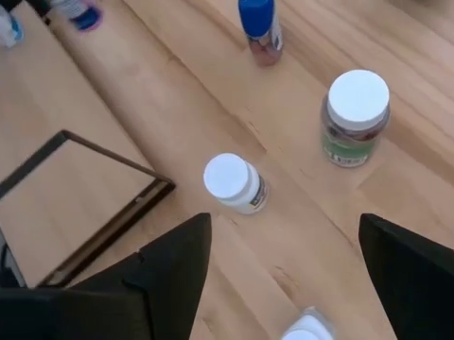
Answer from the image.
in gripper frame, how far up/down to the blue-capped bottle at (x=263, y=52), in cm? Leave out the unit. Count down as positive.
-6.2
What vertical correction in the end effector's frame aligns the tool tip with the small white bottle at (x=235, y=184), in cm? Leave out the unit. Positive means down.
5.3
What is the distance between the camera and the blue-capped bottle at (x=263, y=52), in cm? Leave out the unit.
38.7
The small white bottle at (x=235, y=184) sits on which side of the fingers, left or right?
left
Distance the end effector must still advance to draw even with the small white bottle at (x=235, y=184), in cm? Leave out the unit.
16.6
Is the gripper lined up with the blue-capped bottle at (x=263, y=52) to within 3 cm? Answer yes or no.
No.
